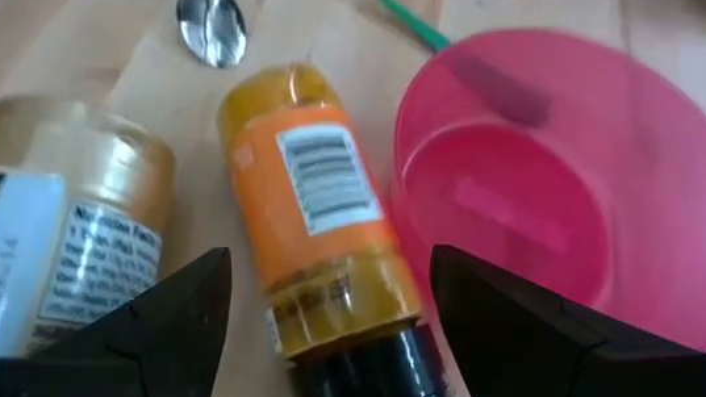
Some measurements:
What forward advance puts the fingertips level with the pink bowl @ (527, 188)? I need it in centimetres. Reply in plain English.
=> The along-axis distance from the fingertips to the pink bowl @ (527, 188) works out to 7.6 centimetres.
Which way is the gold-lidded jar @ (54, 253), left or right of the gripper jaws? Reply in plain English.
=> In the photo, the gold-lidded jar @ (54, 253) is found to the left of the gripper.
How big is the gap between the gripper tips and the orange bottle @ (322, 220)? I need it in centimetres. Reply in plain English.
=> Measured from the fingertips, the orange bottle @ (322, 220) is 1.5 centimetres away.
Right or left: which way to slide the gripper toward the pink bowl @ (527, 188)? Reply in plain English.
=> The pink bowl @ (527, 188) is positioned to the gripper's right.
